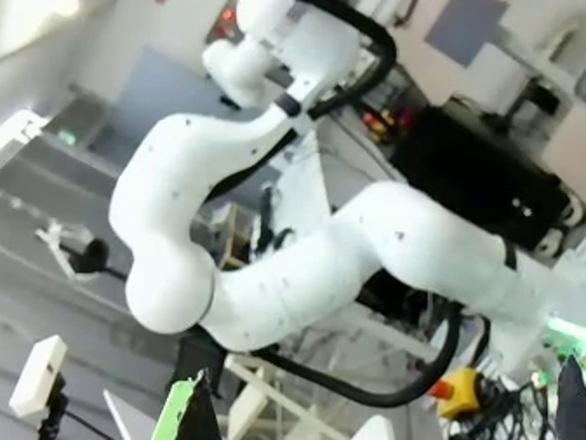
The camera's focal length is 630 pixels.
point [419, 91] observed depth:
2.06 metres.
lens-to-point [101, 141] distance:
5.70 metres.
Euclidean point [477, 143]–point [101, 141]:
4.44 metres.
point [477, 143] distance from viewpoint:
1.96 metres.
